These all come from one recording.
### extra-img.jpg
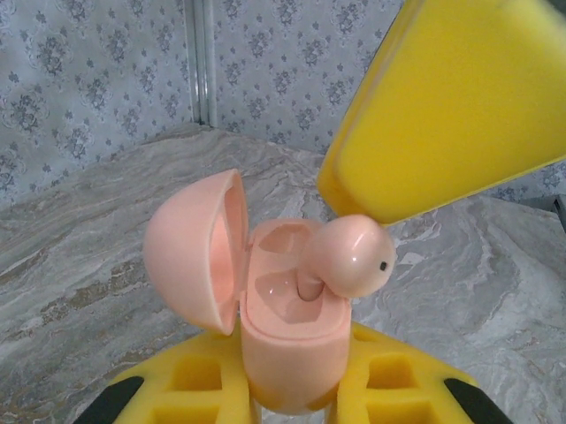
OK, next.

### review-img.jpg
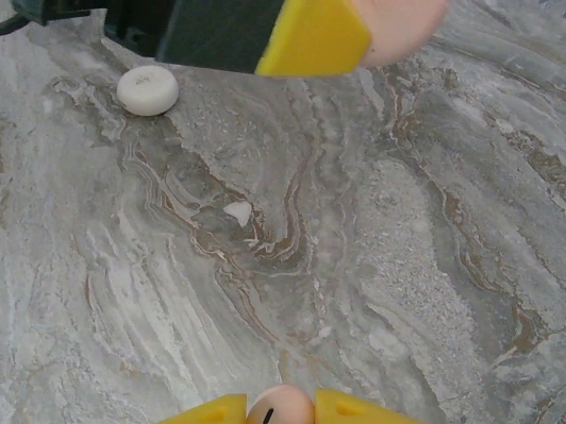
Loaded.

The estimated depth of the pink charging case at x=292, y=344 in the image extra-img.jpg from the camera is six centimetres.
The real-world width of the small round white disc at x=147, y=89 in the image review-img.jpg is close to five centimetres.
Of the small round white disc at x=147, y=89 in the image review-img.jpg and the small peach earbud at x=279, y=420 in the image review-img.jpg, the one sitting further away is the small round white disc.
